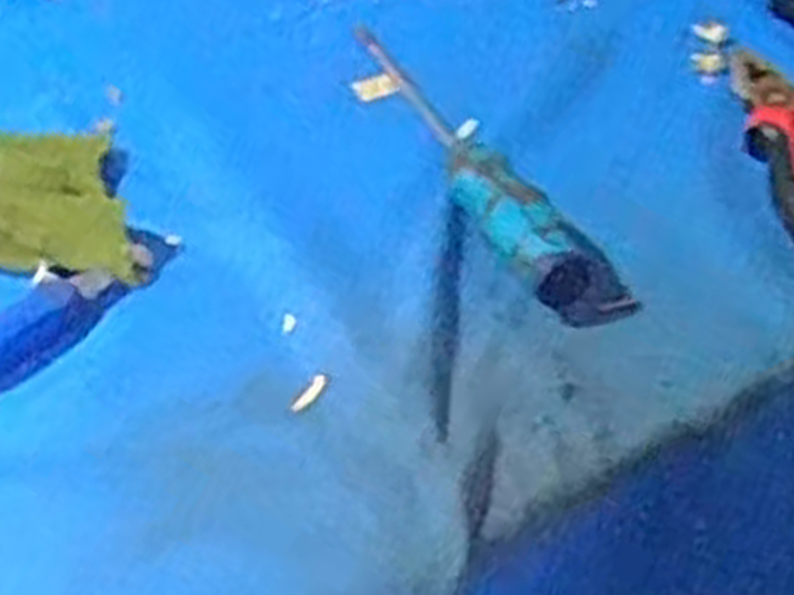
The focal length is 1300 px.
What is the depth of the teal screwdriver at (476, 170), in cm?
58.6
